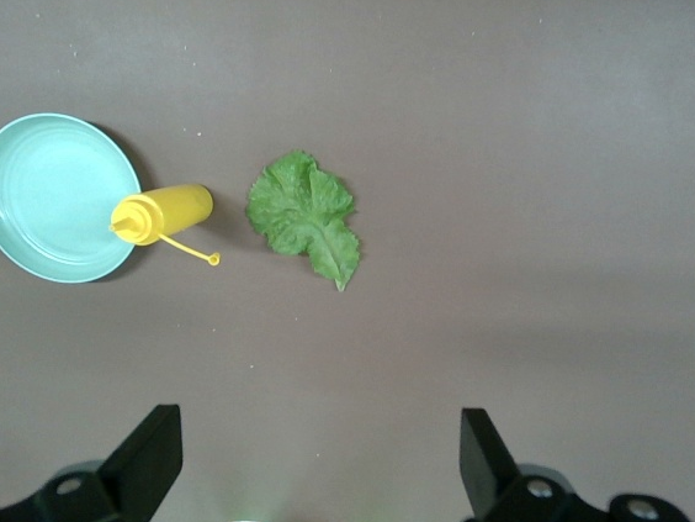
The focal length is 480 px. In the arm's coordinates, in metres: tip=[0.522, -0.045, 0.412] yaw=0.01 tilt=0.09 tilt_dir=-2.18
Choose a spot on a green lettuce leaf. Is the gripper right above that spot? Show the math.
Green lettuce leaf: at (306, 214)
Going straight down, the gripper lands at: (361, 231)
Gap right in the image: about -0.063 m
Gap up in the image: about 0.023 m
Image right, in the arm's axes = (cos(yaw), sin(yaw)) = (cos(0.01), sin(0.01)) = (1.000, 0.010)
Image up, in the arm's axes = (-sin(yaw), cos(yaw)) = (-0.010, 1.000)
Move = gap right * image right + gap up * image up = -0.063 * (1.000, 0.010) + 0.023 * (-0.010, 1.000) = (-0.063, 0.022) m
New position = tip + move = (0.522, -0.045) + (-0.063, 0.022) = (0.459, -0.023) m
Distance to move = sqrt((-0.063)^2 + 0.022^2) = 0.067 m
Lined up (within 0.02 m)? 0.067 >= 0.02, so no
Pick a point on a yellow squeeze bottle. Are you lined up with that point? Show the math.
Yellow squeeze bottle: at (162, 211)
Going straight down, the gripper lands at: (361, 231)
Gap right in the image: about -0.182 m
Gap up in the image: about 0.040 m
Image right, in the arm's axes = (cos(yaw), sin(yaw)) = (cos(0.01), sin(0.01)) = (1.000, 0.010)
Image up, in the arm's axes = (-sin(yaw), cos(yaw)) = (-0.010, 1.000)
Move = gap right * image right + gap up * image up = -0.182 * (1.000, 0.010) + 0.040 * (-0.010, 1.000) = (-0.182, 0.038) m
New position = tip + move = (0.522, -0.045) + (-0.182, 0.038) = (0.340, -0.007) m
Distance to move = sqrt((-0.182)^2 + 0.038^2) = 0.186 m
Lined up (within 0.02 m)? 0.186 >= 0.02, so no
